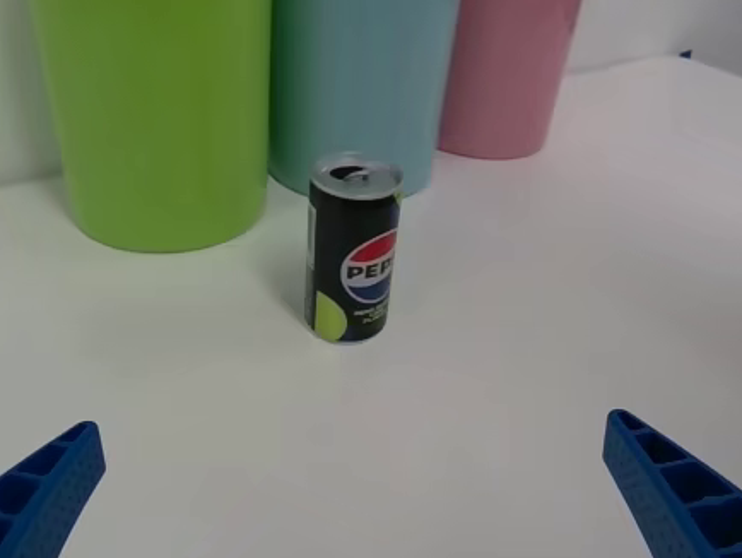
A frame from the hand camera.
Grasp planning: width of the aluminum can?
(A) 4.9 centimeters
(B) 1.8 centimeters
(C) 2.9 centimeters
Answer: A
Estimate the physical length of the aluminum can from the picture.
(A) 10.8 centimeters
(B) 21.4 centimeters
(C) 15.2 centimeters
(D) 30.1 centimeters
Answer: A
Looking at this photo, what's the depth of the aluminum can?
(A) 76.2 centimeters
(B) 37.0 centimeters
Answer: B
